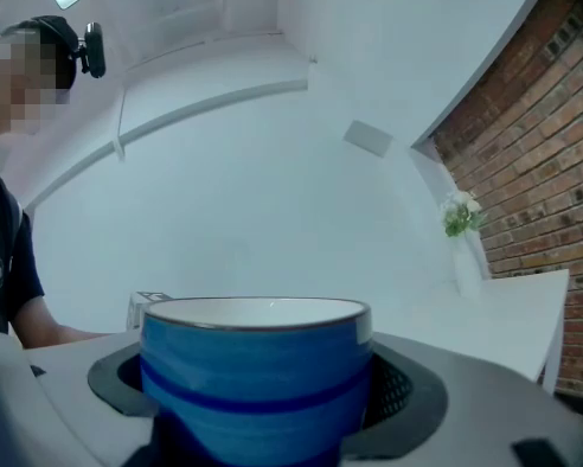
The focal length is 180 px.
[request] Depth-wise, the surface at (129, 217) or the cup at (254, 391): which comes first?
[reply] The cup at (254, 391) is closest.
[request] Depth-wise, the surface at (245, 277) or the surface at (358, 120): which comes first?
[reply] The surface at (245, 277) is closest.
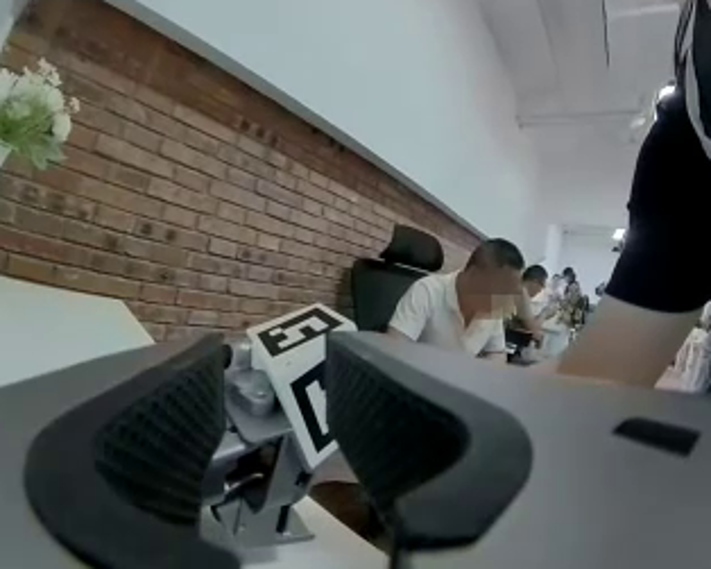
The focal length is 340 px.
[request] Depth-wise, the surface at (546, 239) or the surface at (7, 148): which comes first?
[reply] The surface at (7, 148) is closest.
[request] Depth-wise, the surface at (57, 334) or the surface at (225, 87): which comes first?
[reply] The surface at (57, 334) is closest.
